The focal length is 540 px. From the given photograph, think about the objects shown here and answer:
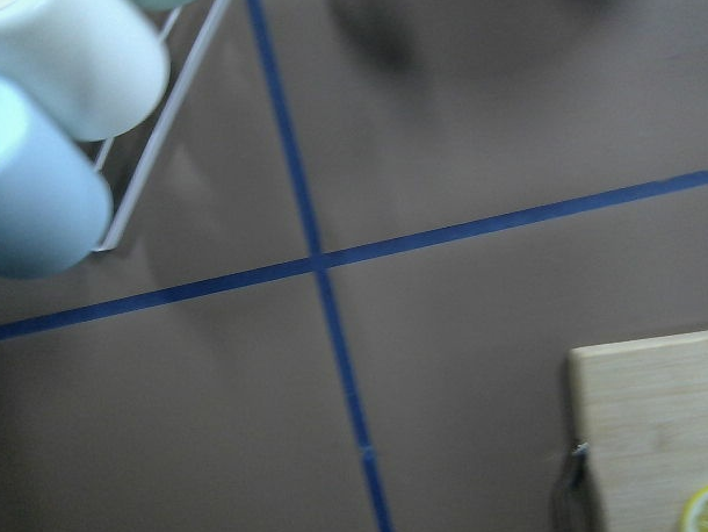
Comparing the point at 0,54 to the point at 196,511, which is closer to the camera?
the point at 0,54

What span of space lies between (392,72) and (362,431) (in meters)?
0.240

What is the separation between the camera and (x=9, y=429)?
1.202ft

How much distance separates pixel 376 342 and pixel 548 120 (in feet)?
0.608

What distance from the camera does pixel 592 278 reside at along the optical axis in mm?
363

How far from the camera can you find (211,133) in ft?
1.156

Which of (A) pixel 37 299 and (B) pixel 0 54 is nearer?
(B) pixel 0 54

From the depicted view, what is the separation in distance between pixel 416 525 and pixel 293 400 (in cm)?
12.4

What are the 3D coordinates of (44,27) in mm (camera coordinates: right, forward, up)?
(-123, 215, 95)

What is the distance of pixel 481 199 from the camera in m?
0.358

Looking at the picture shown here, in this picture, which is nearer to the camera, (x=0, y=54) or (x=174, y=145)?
(x=0, y=54)

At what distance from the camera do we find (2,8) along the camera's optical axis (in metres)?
0.206

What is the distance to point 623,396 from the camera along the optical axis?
356mm

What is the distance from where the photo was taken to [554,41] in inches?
13.77

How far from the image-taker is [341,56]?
349mm

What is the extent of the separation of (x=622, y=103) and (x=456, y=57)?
11.4 centimetres

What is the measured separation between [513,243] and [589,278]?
5.7 centimetres

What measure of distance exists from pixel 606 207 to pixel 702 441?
0.561ft

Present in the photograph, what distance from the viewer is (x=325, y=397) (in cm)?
36.7

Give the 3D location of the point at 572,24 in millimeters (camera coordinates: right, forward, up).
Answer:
(142, 349, 156)

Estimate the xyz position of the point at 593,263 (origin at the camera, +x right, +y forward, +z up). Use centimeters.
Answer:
(16.1, 36.2, 0.2)
